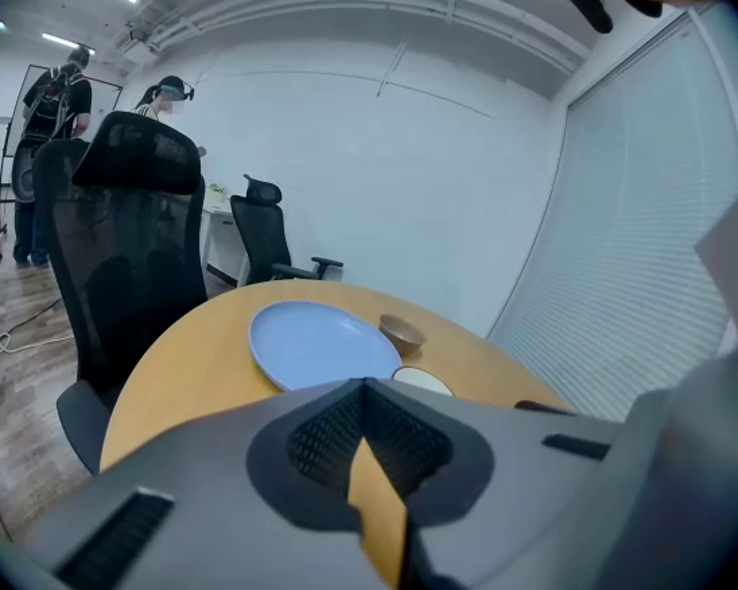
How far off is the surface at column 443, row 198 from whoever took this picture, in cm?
~130.4 cm

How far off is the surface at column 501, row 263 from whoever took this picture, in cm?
~132.2 cm

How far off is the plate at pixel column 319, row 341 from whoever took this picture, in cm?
~33.6 cm

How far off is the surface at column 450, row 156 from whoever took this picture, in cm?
~122.8 cm

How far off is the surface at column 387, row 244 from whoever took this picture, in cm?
~142.9 cm

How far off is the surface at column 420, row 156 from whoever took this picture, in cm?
~125.6 cm

